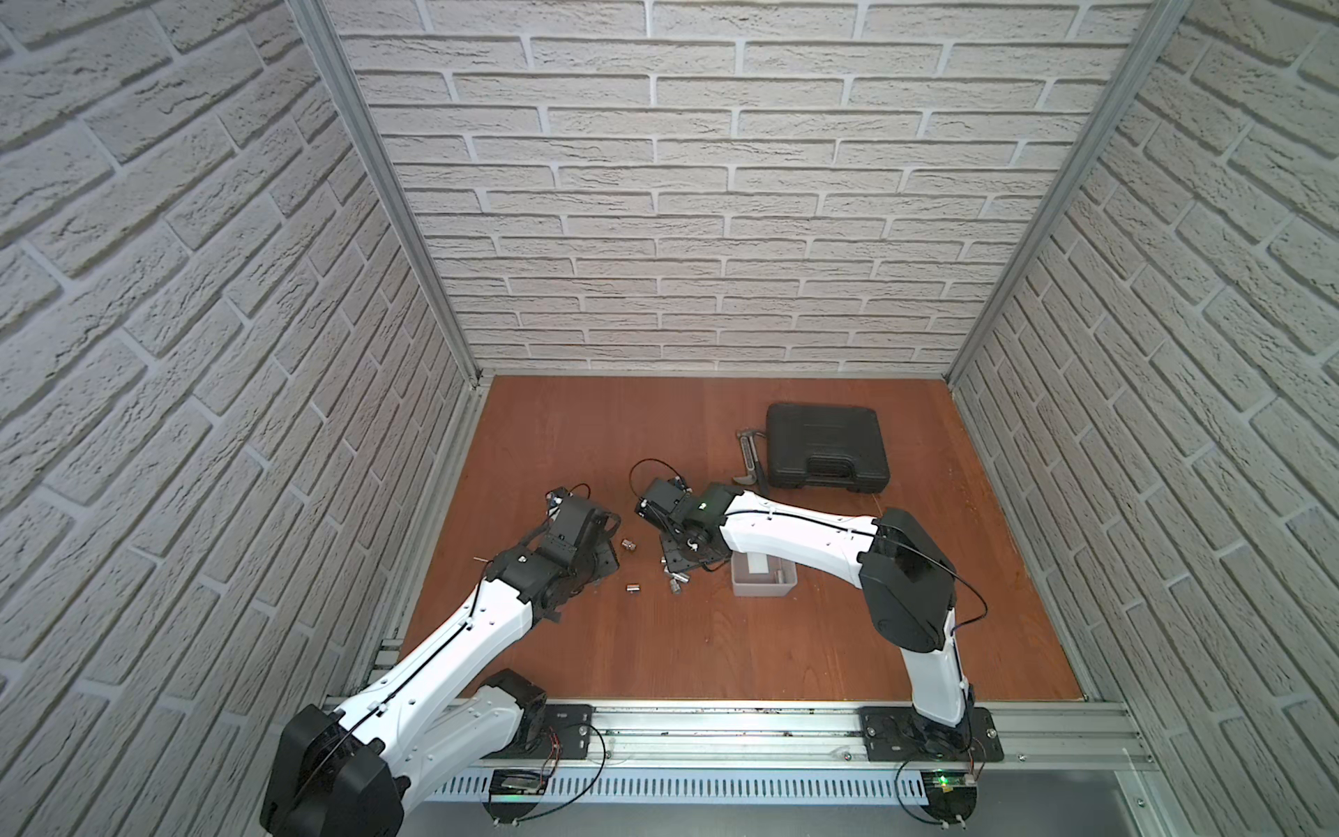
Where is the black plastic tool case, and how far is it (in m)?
(848, 443), 1.038 m
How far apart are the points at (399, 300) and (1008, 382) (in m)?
1.243
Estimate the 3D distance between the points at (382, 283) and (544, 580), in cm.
67.4
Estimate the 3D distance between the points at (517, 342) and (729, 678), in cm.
86.2
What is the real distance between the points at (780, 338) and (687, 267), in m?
0.289
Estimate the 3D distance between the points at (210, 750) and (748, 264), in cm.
108.5
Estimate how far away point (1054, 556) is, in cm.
93.3
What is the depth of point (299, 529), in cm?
71.4
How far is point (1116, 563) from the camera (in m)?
0.795
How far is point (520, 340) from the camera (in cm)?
119.4
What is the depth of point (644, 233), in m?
0.990
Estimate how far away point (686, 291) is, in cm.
109.1
